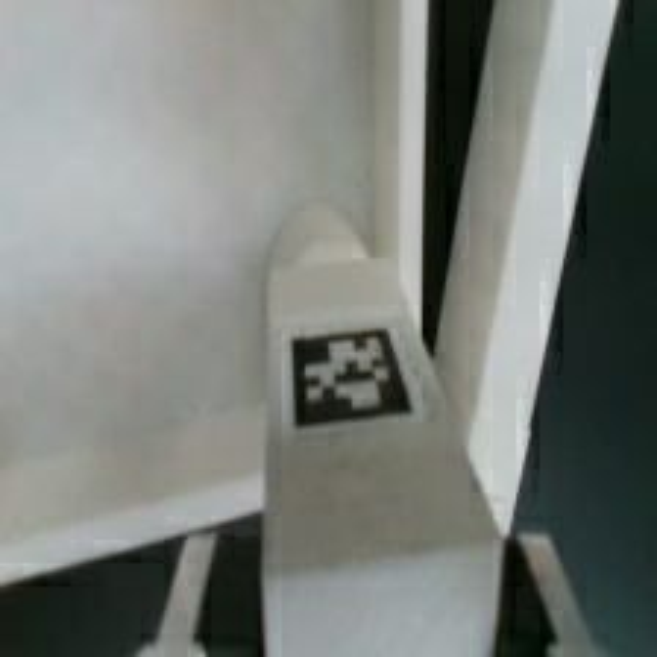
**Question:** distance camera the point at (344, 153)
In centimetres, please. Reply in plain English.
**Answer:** Roughly 14.8 cm.

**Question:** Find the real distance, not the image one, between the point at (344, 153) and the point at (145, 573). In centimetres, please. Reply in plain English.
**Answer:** 10.5 cm

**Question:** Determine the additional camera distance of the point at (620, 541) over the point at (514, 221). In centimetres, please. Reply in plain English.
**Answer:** The gap is 8.4 cm.

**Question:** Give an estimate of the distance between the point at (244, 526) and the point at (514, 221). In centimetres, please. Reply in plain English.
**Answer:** Just about 10.5 cm.

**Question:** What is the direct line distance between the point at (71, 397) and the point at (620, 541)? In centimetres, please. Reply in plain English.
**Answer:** About 23.4 cm apart.

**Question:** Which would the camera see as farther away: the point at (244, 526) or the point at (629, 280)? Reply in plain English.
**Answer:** The more distant is the point at (629, 280).

